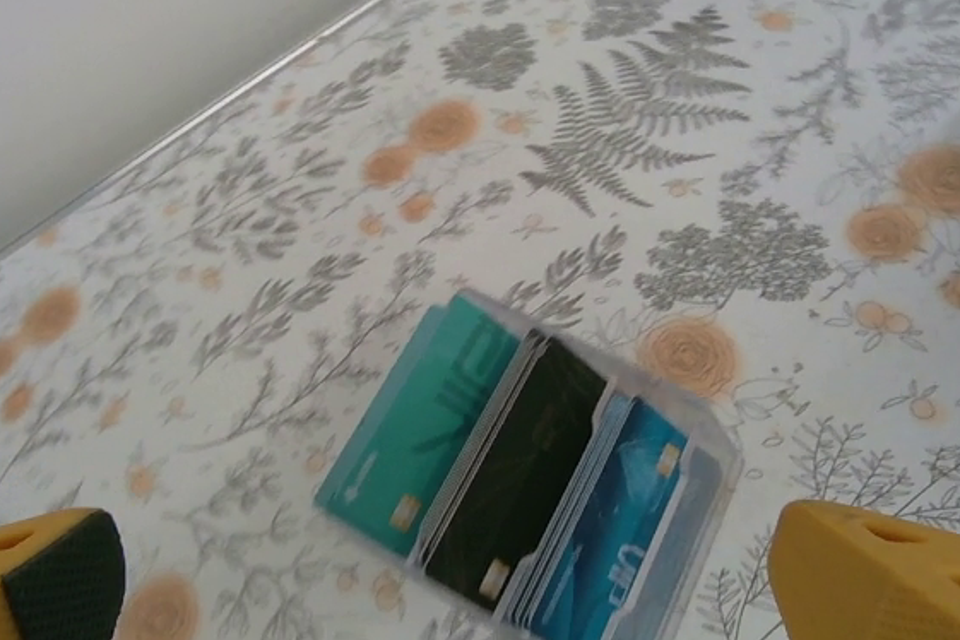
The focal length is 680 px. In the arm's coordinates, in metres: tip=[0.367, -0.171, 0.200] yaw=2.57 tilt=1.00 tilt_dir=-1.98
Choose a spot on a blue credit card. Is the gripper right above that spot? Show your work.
Blue credit card: pixel (591, 582)
Where the gripper would land: (559, 623)
Error right in the picture ≈ 0.011 m
Error up in the picture ≈ 0.013 m
Picture right, in the arm's axes = (cos(yaw), sin(yaw)) = (cos(2.57), sin(2.57)) = (-0.841, 0.541)
Picture up, in the arm's axes = (-sin(yaw), cos(yaw)) = (-0.541, -0.841)
Move = error right * picture right + error up * picture up = 0.011 * (-0.841, 0.541) + 0.013 * (-0.541, -0.841) = (-0.016, -0.005) m
Goal = tip + move = (0.367, -0.171) + (-0.016, -0.005) = (0.351, -0.176) m
Length of the move = sqrt((-0.016)^2 + (-0.005)^2) = 0.017 m
Lined up (within 0.02 m)? 0.017 < 0.02, so yes
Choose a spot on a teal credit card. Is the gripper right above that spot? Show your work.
Teal credit card: pixel (385, 480)
Where the gripper would land: (559, 623)
Error right in the picture ≈ -0.055 m
Error up in the picture ≈ 0.047 m
Picture right, in the arm's axes = (cos(yaw), sin(yaw)) = (cos(2.57), sin(2.57)) = (-0.841, 0.541)
Picture up, in the arm's axes = (-sin(yaw), cos(yaw)) = (-0.541, -0.841)
Move = error right * picture right + error up * picture up = -0.055 * (-0.841, 0.541) + 0.047 * (-0.541, -0.841) = (0.021, -0.069) m
Goal = tip + move = (0.367, -0.171) + (0.021, -0.069) = (0.388, -0.240) m
Length of the move = sqrt(0.021^2 + (-0.069)^2) = 0.072 m
Lined up (within 0.02 m)? 0.072 >= 0.02, so no
